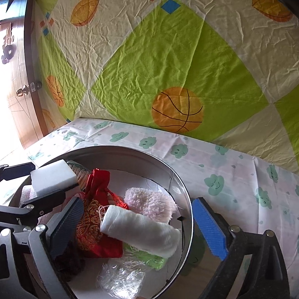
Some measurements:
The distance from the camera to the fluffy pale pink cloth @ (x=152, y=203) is 0.154 m.
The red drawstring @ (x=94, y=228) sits 0.125 m from the camera.
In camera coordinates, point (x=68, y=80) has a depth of 0.451 m.
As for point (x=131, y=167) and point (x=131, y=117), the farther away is point (x=131, y=117).
